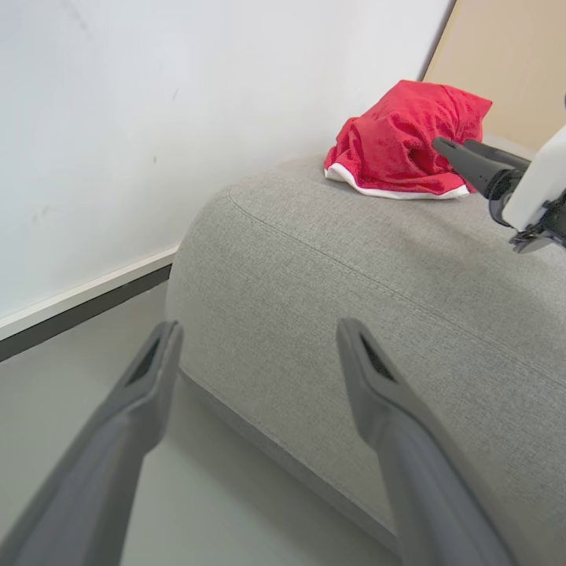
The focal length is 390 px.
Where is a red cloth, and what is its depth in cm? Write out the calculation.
Location: (393, 162)
Endpoints: (390, 196), (422, 83)
Size in pixels = sqrt((422 - 390)**2 + (196 - 83)**2) = 117 px
Actual size ~ 11.8 cm
Depth = focal length * actual size / size in pixels = 390 * 11.8 / 117 = 39.3 cm
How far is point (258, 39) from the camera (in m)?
0.644
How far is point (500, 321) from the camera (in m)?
0.297
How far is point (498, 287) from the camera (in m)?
0.318
